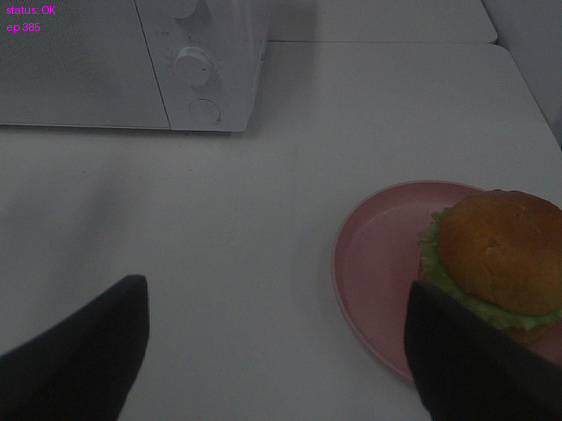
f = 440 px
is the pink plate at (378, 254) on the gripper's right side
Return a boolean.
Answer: True
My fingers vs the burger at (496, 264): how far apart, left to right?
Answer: Right 13.0 cm.
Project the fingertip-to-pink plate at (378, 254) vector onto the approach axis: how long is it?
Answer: 24.9 cm.
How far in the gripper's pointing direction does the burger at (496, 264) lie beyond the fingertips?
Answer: 12.8 cm.
